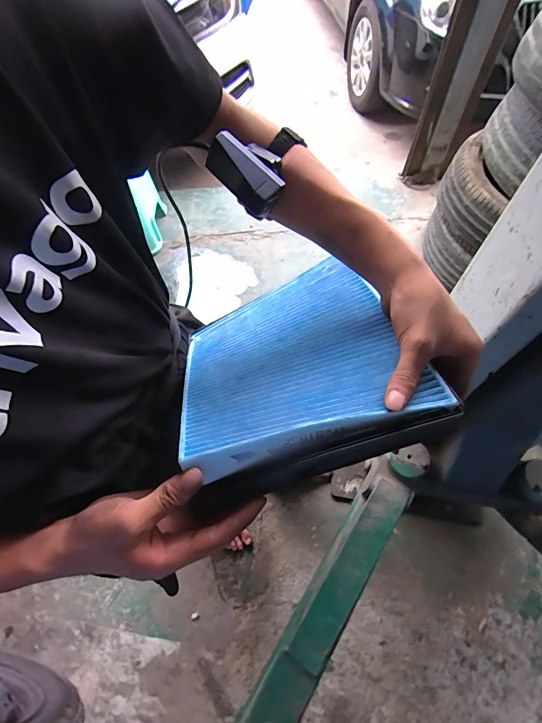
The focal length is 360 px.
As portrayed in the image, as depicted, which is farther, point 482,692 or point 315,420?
point 482,692

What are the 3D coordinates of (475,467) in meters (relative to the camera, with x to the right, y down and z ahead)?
(0.427, 0.221, 0.752)

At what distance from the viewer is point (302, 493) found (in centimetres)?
124.0

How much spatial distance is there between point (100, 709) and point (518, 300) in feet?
4.63

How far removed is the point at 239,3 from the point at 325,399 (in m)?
2.51

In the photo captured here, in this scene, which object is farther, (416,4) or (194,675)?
(416,4)

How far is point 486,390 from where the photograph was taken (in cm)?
63.2

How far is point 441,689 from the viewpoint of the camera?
0.99m

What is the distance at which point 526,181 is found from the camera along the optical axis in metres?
0.45

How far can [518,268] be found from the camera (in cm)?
43.3

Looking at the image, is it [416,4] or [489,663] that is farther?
[416,4]

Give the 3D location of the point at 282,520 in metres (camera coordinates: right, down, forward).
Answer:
(0.038, 0.524, 1.186)

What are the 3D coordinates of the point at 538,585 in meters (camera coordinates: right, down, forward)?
(0.805, 0.673, 1.083)

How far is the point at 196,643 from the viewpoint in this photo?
1.06 metres

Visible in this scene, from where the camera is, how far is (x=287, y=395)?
30.5cm

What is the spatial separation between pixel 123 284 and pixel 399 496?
0.69 meters

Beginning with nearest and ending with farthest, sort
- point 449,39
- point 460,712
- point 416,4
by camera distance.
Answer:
point 460,712 → point 449,39 → point 416,4

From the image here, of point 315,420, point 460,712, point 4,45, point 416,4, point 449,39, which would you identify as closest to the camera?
point 4,45

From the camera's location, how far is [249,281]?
1719 mm

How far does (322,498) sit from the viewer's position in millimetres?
1230

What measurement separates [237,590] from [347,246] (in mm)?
1150

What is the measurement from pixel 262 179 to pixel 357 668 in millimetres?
1268

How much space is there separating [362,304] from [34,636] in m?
1.39
